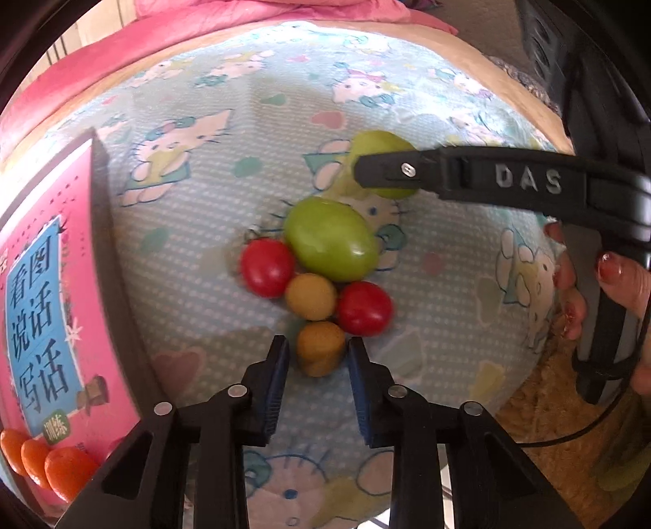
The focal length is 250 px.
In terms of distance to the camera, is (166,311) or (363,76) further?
(363,76)

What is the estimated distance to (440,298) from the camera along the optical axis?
0.454ft

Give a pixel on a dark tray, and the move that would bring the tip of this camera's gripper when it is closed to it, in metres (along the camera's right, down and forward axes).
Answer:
[114,266], offset (-0.127, -0.043, -0.014)

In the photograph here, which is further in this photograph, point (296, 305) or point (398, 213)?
point (398, 213)

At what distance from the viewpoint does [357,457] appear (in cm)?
10.3

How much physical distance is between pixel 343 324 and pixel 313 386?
0.035 m

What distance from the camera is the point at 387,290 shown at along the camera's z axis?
0.141 metres

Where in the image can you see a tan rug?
[570,427]

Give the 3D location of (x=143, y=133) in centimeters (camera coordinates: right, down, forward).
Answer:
(-17.6, -14.4, 17.2)

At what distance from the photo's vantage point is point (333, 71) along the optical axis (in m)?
0.234

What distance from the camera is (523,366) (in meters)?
0.128

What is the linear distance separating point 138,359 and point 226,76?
314mm

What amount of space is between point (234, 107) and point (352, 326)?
0.226 m

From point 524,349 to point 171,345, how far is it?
228mm

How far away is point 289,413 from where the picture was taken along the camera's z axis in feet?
0.364

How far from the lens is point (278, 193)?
0.517 ft

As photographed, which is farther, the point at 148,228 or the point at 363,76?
the point at 363,76

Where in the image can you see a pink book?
(41, 285)

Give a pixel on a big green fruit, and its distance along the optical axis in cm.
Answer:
[332, 240], 12.1 cm

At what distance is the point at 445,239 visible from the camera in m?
0.153

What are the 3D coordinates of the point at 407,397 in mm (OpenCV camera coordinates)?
(29, 39, 73)
